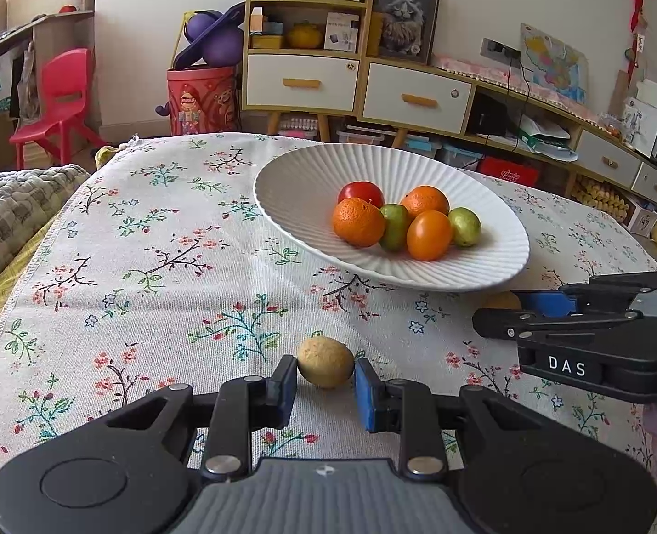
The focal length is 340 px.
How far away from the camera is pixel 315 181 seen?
0.286 meters

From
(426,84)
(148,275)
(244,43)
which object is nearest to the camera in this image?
(148,275)

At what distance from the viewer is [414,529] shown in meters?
0.041

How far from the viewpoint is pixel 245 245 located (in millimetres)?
243

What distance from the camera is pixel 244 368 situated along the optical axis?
165mm

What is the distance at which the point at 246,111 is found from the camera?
3.806ft

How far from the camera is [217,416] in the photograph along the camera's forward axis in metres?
0.078

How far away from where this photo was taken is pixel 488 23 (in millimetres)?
1027

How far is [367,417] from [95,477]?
7.9 cm

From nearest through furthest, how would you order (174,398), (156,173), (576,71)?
(174,398) → (156,173) → (576,71)

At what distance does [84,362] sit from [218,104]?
1.131m

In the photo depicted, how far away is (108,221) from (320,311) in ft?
0.640

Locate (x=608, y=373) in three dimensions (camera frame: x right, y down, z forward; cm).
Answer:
(11.1, 4.0, 9.7)

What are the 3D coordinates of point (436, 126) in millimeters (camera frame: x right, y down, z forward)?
(379, -499, 1094)

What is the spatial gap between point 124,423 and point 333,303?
5.87 inches

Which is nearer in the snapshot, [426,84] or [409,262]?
[409,262]

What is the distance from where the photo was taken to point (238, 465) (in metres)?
0.059

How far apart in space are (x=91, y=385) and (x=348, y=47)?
1.239m

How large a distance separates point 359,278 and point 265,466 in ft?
0.576

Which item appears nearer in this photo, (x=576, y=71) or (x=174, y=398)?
(x=174, y=398)

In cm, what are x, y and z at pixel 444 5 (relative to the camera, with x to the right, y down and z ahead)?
(45.3, -103.8, 100.2)

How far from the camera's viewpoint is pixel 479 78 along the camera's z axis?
100.0 cm

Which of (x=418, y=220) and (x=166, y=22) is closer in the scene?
(x=418, y=220)
